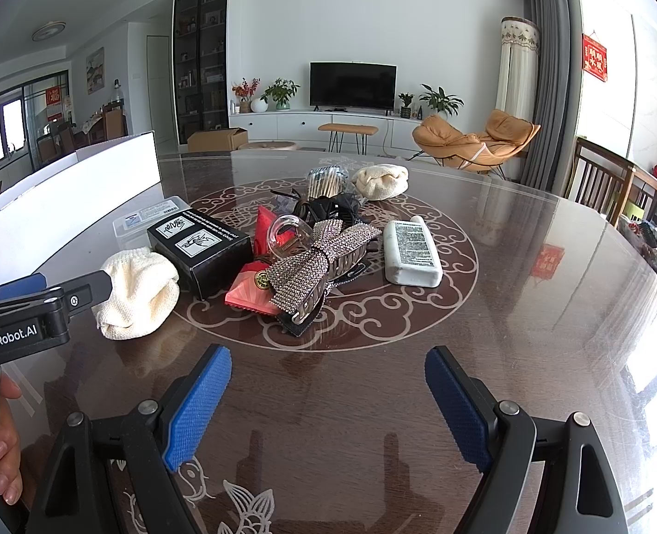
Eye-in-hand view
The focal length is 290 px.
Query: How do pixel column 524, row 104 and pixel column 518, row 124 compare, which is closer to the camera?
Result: Pixel column 518, row 124
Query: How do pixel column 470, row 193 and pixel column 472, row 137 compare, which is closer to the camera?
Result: Pixel column 470, row 193
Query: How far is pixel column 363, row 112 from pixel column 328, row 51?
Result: 81 centimeters
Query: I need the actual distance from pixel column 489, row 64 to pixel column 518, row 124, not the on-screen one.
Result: 117 centimeters
